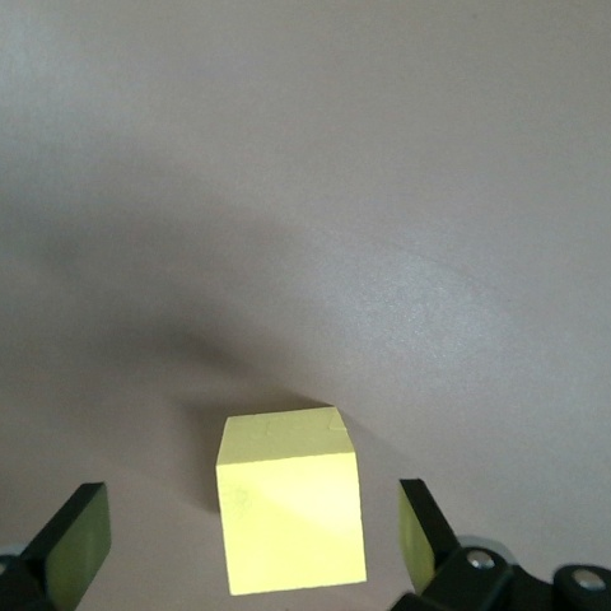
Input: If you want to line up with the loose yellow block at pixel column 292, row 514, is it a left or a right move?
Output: right
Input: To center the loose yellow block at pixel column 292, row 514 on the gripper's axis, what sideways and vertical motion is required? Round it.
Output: right by 1cm; down by 3cm
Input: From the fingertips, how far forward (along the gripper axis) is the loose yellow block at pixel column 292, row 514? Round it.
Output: 4cm
